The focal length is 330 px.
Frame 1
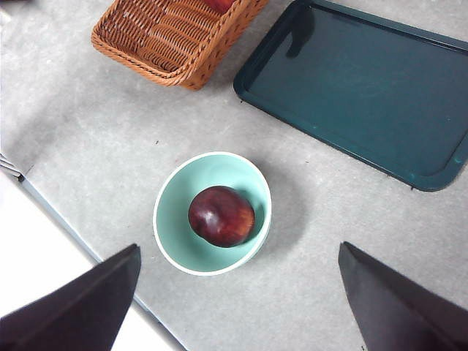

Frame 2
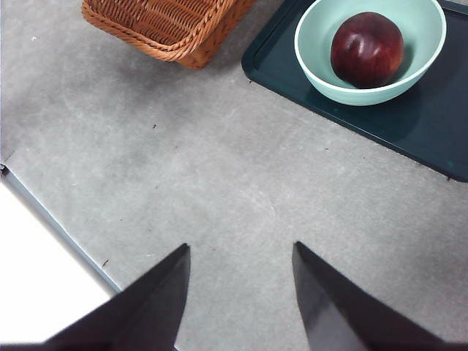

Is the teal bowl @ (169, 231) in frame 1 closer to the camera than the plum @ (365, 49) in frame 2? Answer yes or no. no
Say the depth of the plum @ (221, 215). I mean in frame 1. 304 millimetres
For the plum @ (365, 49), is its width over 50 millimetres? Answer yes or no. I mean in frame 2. yes
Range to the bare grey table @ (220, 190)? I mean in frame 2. 331 millimetres
